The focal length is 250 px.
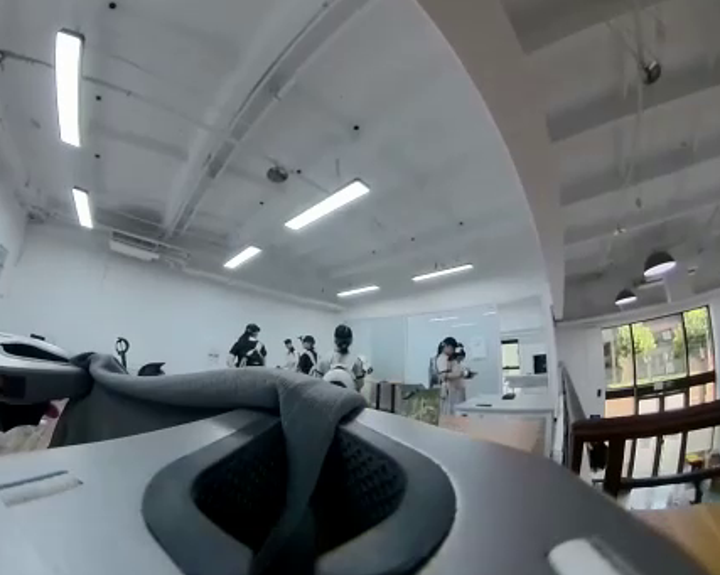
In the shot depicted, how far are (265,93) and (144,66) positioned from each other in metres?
1.161

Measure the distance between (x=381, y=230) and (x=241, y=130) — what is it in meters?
3.152

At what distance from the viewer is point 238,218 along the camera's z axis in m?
4.063

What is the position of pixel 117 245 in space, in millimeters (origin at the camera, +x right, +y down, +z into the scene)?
(-4406, -738, 3336)

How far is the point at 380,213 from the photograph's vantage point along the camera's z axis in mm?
4296

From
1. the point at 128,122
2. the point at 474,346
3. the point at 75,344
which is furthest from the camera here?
the point at 474,346

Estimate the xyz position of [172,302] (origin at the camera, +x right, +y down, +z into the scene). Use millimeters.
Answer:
(-3758, 360, 4299)

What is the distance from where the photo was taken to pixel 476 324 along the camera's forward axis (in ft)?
17.478

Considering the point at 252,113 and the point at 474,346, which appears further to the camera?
the point at 474,346

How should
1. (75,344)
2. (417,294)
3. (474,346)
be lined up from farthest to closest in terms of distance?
(417,294)
(474,346)
(75,344)

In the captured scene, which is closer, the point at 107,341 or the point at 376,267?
the point at 107,341

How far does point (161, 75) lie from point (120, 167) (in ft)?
5.831

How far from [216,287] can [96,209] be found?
2.919 metres

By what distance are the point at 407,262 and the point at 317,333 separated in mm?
2953

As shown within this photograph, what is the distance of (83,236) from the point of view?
304.1cm

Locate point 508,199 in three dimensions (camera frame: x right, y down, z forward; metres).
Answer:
(2.449, -1.369, 3.860)

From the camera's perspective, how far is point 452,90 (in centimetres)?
210.0

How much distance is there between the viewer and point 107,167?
7.232 ft

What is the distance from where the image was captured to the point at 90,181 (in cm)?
233.0

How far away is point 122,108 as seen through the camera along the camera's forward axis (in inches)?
60.64

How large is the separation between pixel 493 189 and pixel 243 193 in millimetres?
3782

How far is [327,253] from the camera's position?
19.167ft

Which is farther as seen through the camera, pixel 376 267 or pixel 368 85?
pixel 376 267
